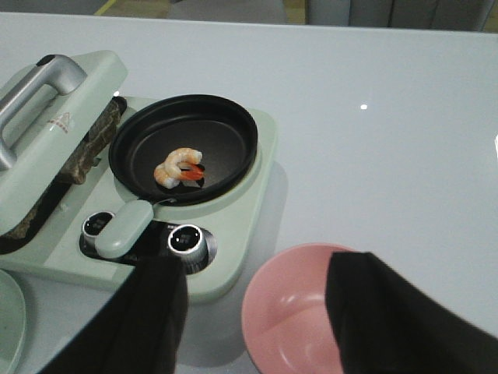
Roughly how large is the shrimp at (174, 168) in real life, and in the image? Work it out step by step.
Real size ≈ 5.2 cm
Edge pixels: (154, 175), (200, 160)
Size in the image = √((200 − 154)² + (175 − 160)²) = 48 px
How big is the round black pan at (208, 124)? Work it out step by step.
Real size ≈ 16.4 cm
Edge pixels: (110, 149), (256, 149)
Size in the image = 256 − 110 = 146 px
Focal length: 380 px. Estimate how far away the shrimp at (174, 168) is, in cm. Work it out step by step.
Distance from the camera = focal length × real size ÷ size in the image = 380 × 5.2 ÷ 48 = 41.2 cm
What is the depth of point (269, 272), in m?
0.33
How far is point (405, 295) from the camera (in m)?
0.09
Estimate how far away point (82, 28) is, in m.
0.81
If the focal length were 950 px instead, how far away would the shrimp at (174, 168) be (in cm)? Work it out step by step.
Distance from the camera = focal length × real size ÷ size in the image = 950 × 5.2 ÷ 48 = 102.9 cm
